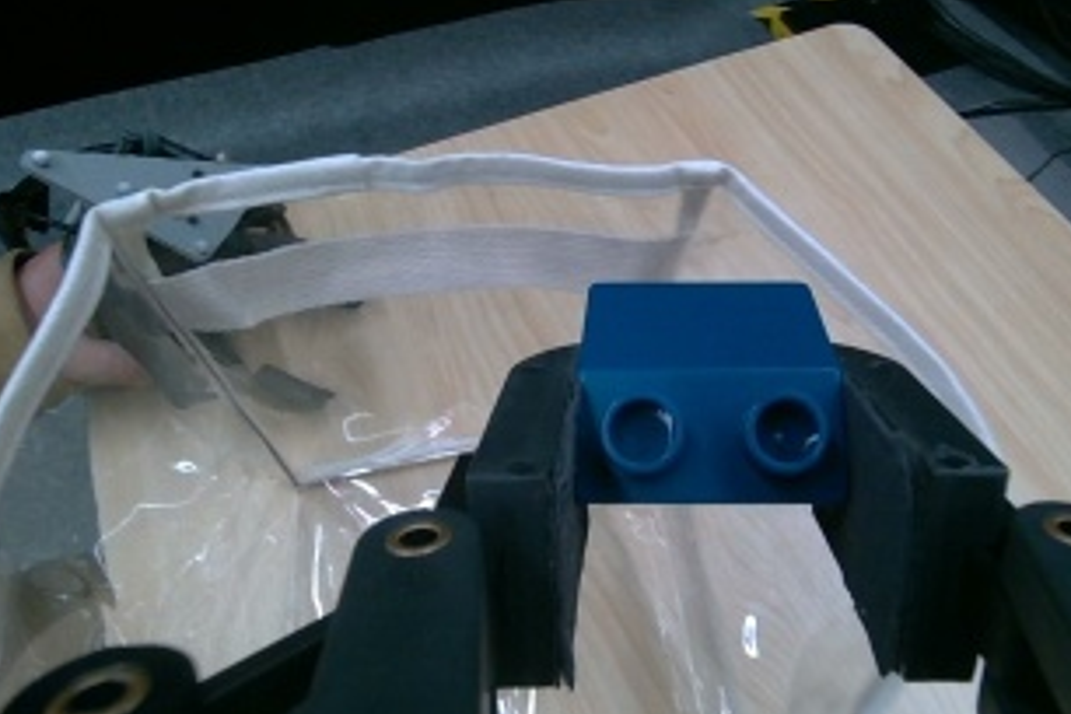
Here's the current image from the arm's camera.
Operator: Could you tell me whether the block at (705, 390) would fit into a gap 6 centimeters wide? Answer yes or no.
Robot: yes
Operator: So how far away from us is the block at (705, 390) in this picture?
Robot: 9.0 centimeters
